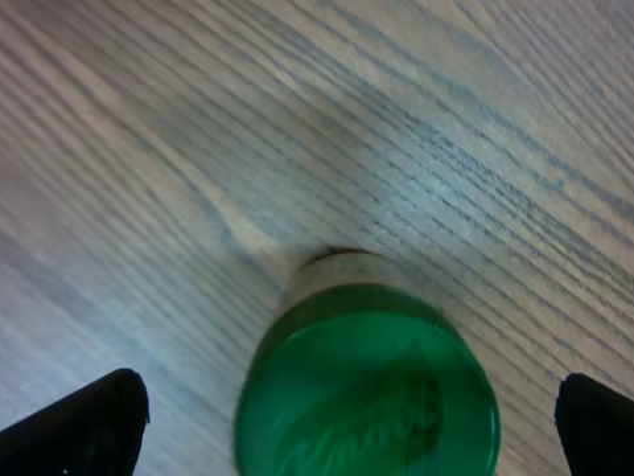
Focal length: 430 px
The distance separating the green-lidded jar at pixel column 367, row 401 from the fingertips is 0.7 cm.
